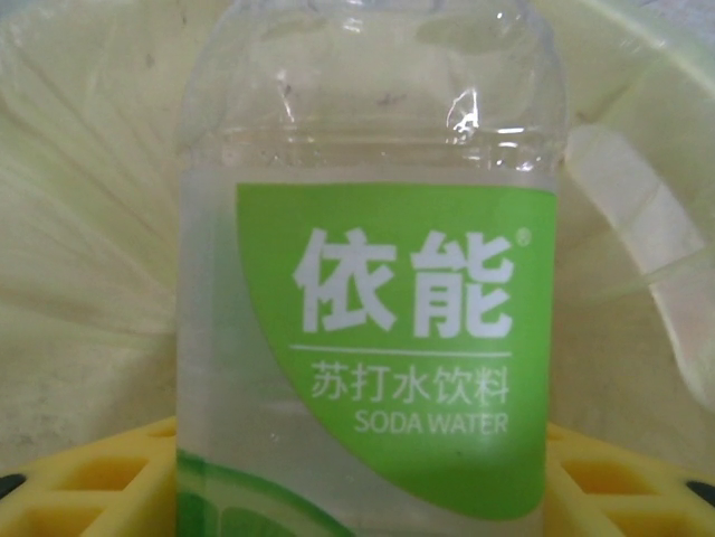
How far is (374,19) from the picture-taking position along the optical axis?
60 mm

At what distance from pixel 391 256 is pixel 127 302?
0.731ft

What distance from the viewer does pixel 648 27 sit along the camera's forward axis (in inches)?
3.91

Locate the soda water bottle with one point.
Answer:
[369, 280]

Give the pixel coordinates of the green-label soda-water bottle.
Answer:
(369,313)

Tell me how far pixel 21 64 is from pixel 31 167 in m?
0.039

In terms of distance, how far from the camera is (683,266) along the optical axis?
11.4 centimetres

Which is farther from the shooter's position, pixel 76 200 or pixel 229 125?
pixel 76 200

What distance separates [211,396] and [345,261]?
0.024m

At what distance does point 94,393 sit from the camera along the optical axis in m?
0.220

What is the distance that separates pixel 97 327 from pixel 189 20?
153 millimetres

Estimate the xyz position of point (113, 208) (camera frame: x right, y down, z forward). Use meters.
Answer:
(-0.109, -0.029, 0.201)

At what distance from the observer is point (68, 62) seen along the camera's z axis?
0.147m

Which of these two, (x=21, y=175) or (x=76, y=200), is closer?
(x=21, y=175)

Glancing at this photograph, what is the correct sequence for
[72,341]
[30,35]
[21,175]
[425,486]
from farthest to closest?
1. [72,341]
2. [21,175]
3. [30,35]
4. [425,486]

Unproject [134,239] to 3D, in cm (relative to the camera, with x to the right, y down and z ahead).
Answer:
(-10.9, -1.6, 22.2)

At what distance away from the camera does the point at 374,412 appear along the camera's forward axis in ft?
0.171

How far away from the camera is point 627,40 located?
0.336ft

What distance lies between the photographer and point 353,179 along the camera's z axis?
0.174 ft
